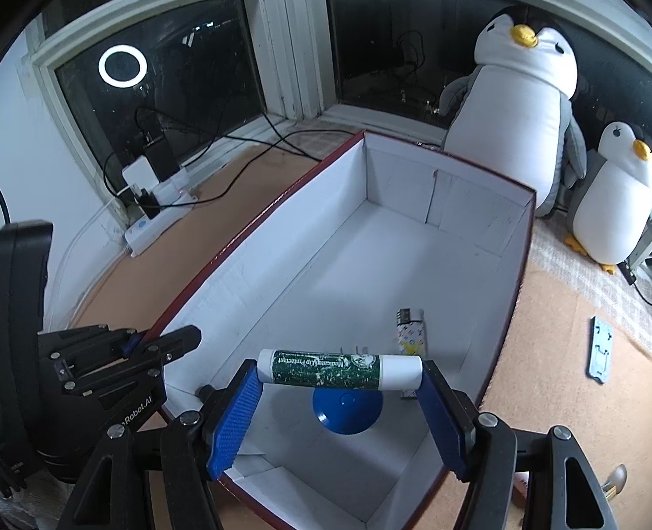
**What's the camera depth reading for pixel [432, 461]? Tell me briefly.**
Estimated at 111 mm.

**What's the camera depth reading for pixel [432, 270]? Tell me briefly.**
Estimated at 273 mm.

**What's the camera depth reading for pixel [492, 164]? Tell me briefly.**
Estimated at 273 mm.

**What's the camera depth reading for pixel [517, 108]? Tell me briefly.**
Estimated at 215 mm.

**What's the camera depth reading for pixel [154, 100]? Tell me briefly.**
Estimated at 337 mm.

